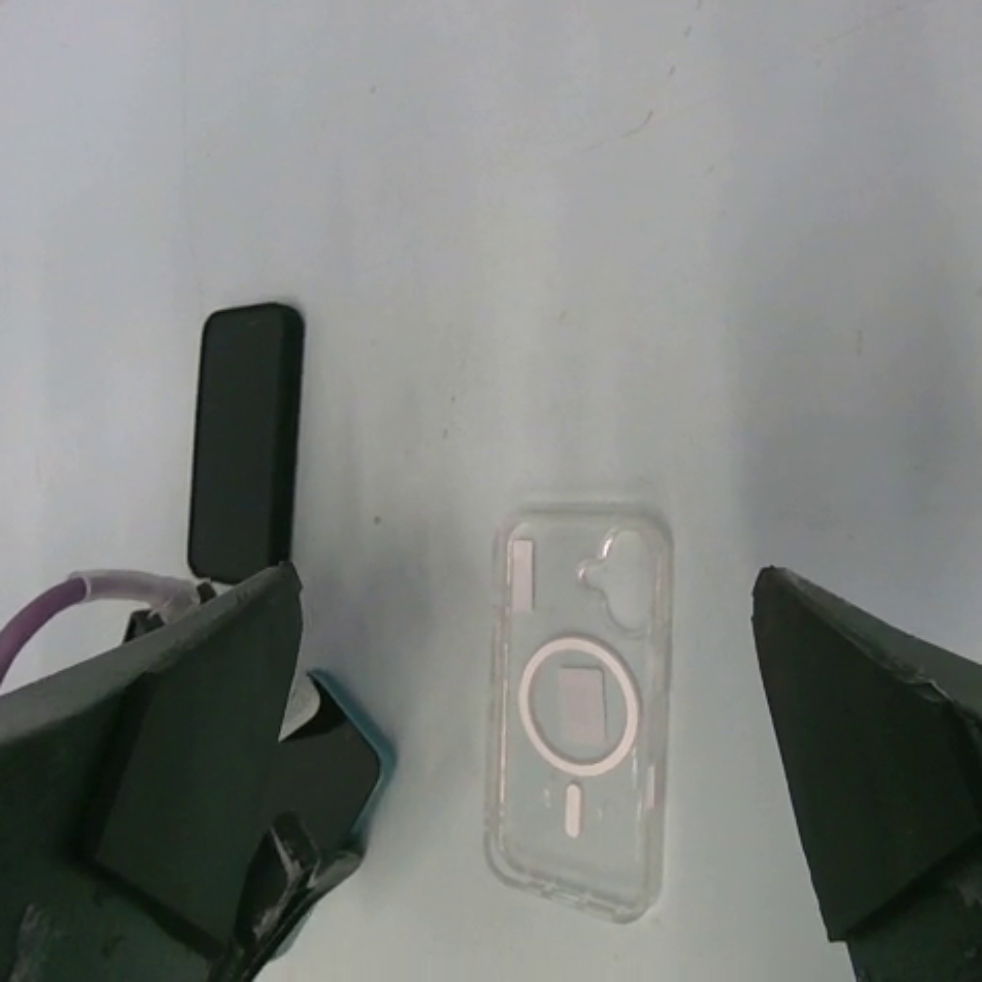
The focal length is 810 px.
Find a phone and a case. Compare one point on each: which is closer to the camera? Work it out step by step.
Phone: at (250, 357), depth ≈ 42.9 cm
Case: at (580, 663), depth ≈ 32.3 cm
Compare the depths: 32.3 < 42.9
Answer: case
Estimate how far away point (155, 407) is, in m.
0.495
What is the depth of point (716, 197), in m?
0.299
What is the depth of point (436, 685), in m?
0.363
